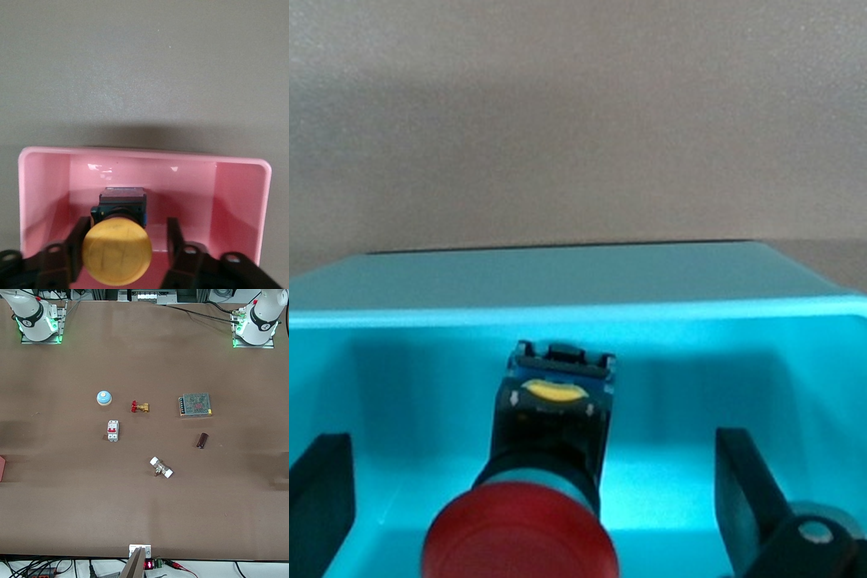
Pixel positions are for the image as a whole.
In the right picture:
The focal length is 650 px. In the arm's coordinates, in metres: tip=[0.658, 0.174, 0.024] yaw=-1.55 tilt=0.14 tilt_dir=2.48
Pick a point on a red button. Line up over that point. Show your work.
Red button: pixel (523, 557)
Where the gripper would land: (552, 389)
Error right in the image ≈ 0.005 m (measured parallel to the ground, though from here the point appears left of the landing spot)
Error up in the image ≈ 0.009 m (measured parallel to the ground, though from here the point appears below the landing spot)
Image right, in the arm's axes = (cos(yaw), sin(yaw)) = (cos(-1.55), sin(-1.55)) = (0.021, -1.000)
Image up, in the arm's axes = (-sin(yaw), cos(yaw)) = (1.000, 0.021)
Move = error right × image right + error up × image up = 0.005 × (0.021, -1.000) + 0.009 × (1.000, 0.021) = (0.009, -0.005) m
New position = tip + move = (0.658, 0.174) + (0.009, -0.005) = (0.667, 0.169) m
Length of the move = √(0.009² + (-0.005)²) = 0.010 m
Lined up to begin with (within 0.02 m)? 0.010 < 0.02, so yes
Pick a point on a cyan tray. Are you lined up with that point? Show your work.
Cyan tray: pixel (841, 347)
Where the gripper would land: (552, 389)
Error right in the image ≈ 0.068 m
Error up in the image ≈ 0.035 m
Image right, in the arm's axes = (cos(yaw), sin(yaw)) = (cos(-1.55), sin(-1.55)) = (0.021, -1.000)
Image up, in the arm's axes = (-sin(yaw), cos(yaw)) = (1.000, 0.021)
Move = error right × image right + error up × image up = 0.068 × (0.021, -1.000) + 0.035 × (1.000, 0.021) = (0.036, -0.067) m
New position = tip + move = (0.658, 0.174) + (0.036, -0.067) = (0.694, 0.107) m
Length of the move = √(0.036² + (-0.067)²) = 0.076 m
Lined up (within 0.02 m)? 0.076 ≥ 0.02, so no
